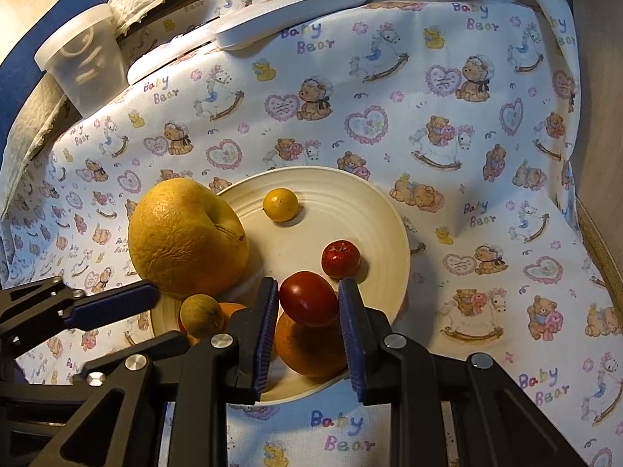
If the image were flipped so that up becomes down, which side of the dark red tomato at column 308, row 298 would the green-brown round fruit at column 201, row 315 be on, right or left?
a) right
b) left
b

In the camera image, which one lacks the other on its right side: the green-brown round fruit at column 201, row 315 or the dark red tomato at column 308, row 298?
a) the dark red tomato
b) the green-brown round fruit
a

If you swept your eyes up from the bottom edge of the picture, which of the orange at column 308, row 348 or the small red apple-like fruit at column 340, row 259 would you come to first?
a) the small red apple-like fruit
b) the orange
b

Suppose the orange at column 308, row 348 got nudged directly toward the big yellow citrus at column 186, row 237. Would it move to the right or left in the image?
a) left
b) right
a

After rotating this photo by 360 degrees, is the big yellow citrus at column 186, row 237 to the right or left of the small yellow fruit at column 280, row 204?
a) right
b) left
b

